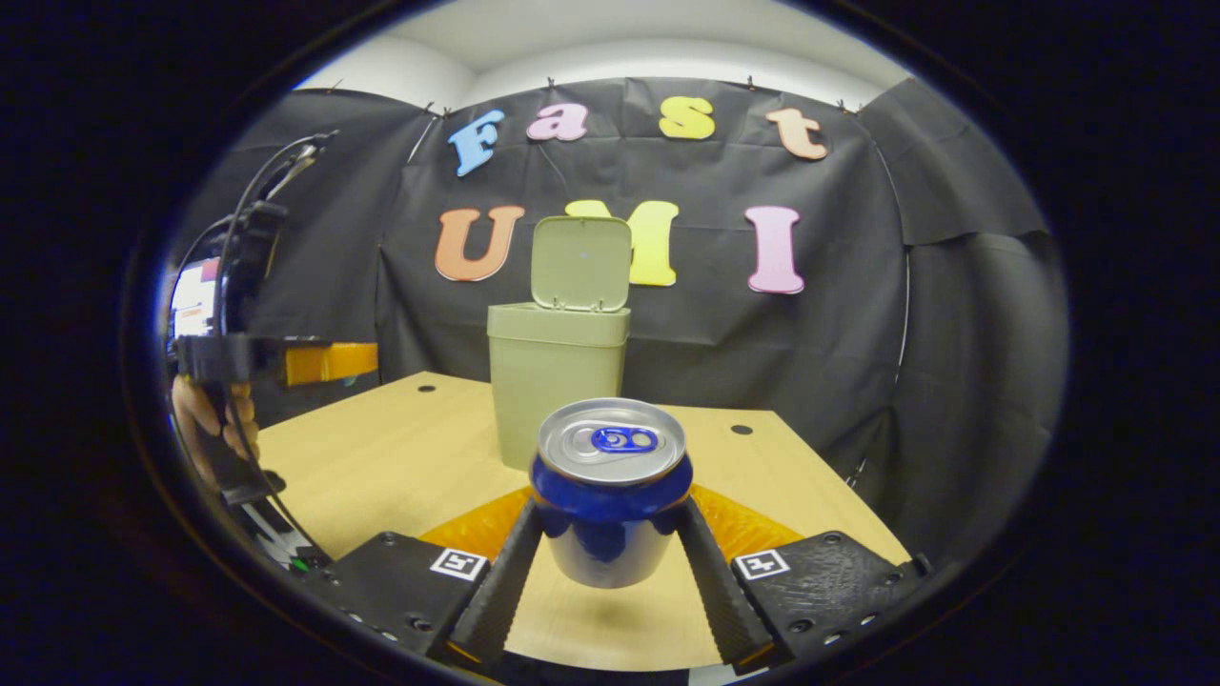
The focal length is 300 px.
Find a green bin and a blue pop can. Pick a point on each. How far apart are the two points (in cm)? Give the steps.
Green bin: at (557, 336), depth ≈ 40.2 cm
Blue pop can: at (612, 473), depth ≈ 9.3 cm
Gap across the image ≈ 10.4 cm
Depth gap = 40.2 − 9.3 = 30.9 cm
Distance = √(gap across the image² + depth gap²) = √(10.4² + 30.9²) = 32.6 cm
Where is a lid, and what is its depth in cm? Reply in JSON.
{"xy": [582, 244], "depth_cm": 54.9}
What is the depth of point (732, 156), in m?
0.727
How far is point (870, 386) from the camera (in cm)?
69.5
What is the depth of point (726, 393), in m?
0.851
